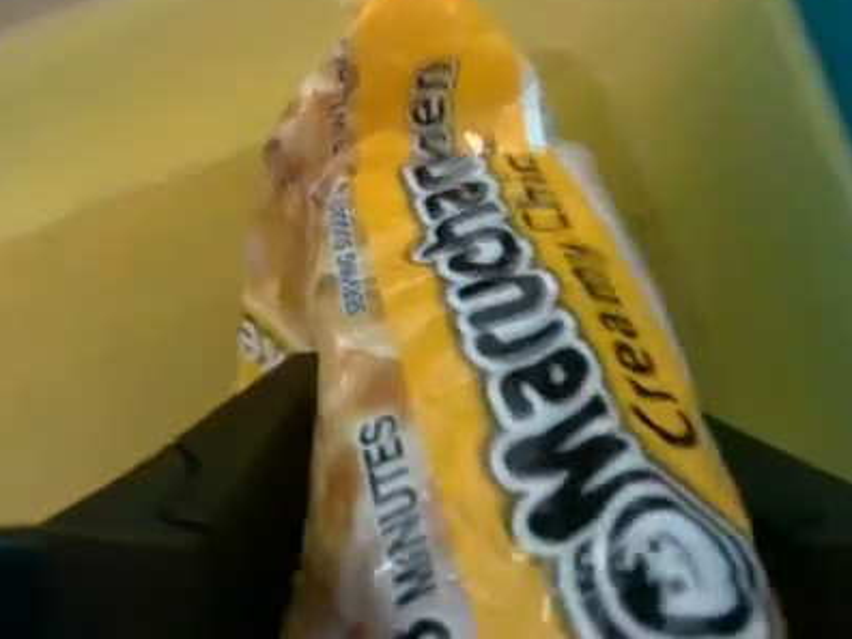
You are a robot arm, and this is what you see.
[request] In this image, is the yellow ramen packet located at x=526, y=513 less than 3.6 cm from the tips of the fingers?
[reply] No.
